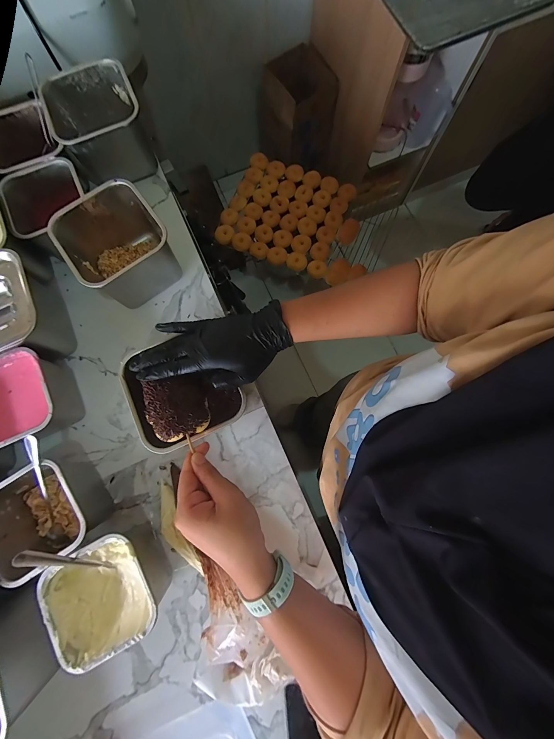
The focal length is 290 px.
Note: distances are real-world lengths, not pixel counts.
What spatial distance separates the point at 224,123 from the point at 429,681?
64.18 inches

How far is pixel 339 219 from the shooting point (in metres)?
1.114

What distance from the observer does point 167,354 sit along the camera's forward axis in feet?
1.088

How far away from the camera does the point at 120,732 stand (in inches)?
15.63

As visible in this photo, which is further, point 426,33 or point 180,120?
point 180,120

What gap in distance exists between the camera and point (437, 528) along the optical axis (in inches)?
6.53

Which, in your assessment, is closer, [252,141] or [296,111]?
[296,111]

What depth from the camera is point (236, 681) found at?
1.282 ft

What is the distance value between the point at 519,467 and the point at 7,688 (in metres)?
0.542

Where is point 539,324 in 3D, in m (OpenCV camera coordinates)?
(0.152, -0.026, 0.170)

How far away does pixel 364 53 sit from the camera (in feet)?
3.036

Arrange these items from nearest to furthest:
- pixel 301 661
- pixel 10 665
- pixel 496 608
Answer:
pixel 496 608, pixel 301 661, pixel 10 665

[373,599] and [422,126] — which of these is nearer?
[373,599]

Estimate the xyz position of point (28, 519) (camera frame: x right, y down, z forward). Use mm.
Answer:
(-355, 214, 419)

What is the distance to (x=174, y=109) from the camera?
1.144 m

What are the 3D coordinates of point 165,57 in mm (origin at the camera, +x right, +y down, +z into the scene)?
(-381, -1064, 1000)

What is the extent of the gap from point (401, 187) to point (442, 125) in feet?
1.046

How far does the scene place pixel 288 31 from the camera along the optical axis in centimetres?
107.3

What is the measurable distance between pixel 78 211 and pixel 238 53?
3.972ft

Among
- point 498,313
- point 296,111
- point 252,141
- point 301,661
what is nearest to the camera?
point 498,313

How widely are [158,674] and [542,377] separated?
57.5 cm

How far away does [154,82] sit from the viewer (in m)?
1.058

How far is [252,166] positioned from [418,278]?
1116 mm
